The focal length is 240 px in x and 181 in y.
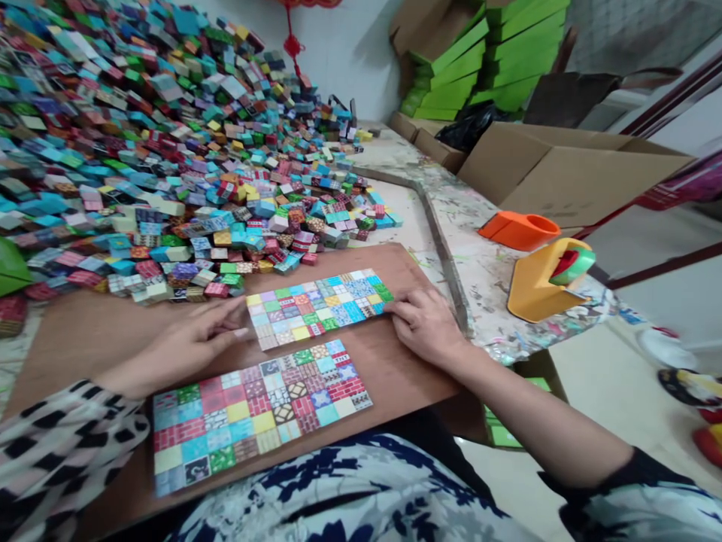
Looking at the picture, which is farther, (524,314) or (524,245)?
(524,245)

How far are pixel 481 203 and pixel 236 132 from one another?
26.31 inches

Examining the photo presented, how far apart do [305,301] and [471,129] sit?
850mm

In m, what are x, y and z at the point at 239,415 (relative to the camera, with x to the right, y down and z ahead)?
(-0.123, 0.193, 0.235)

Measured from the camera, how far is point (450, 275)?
428 millimetres

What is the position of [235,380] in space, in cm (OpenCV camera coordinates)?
(-13.7, 15.9, 25.5)

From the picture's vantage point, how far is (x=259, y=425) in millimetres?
232

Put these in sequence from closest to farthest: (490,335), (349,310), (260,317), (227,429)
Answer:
(227,429), (260,317), (349,310), (490,335)

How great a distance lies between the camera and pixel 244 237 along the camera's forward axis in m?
0.331

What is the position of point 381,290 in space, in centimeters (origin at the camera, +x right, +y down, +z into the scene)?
(3.2, 4.1, 37.6)

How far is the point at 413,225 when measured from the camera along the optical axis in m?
0.550

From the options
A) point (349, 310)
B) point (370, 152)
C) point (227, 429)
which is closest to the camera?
point (227, 429)

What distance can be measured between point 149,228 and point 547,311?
607mm

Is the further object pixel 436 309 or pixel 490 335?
pixel 490 335

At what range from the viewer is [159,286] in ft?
0.959

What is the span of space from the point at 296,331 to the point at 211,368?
0.333 feet

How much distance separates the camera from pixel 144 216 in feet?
0.984

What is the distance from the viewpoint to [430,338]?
27.6 centimetres

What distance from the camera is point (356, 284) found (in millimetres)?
375

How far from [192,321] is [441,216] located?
0.574m

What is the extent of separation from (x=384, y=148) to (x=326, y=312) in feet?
2.702

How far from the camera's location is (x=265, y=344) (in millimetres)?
287
